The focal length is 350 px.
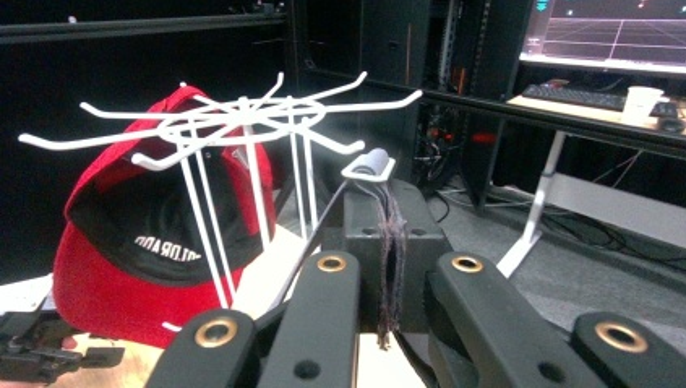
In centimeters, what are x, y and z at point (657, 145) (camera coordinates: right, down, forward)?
(71.7, -11.1, 79.6)

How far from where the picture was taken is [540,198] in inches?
60.33

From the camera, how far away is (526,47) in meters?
1.341

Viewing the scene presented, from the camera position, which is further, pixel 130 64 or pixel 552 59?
pixel 552 59

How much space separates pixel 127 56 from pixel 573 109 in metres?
1.374

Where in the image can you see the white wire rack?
[227,129]

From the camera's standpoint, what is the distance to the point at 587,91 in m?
1.240

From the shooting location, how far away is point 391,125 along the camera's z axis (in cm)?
164.9

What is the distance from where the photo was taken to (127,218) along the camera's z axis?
37.5 centimetres

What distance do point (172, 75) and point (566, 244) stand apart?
1838 mm

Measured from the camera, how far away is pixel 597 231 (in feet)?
5.827

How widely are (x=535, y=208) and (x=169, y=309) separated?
1.574m

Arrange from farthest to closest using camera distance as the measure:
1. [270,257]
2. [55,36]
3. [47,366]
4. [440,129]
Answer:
[440,129]
[55,36]
[270,257]
[47,366]

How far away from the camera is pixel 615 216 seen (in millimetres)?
1404

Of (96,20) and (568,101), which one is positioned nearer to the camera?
(96,20)

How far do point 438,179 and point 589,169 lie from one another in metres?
0.729

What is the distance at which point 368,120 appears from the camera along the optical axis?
169.1 cm

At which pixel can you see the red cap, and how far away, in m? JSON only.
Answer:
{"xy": [154, 242], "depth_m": 0.391}

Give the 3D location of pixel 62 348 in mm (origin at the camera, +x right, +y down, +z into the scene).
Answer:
(-346, 190, 433)
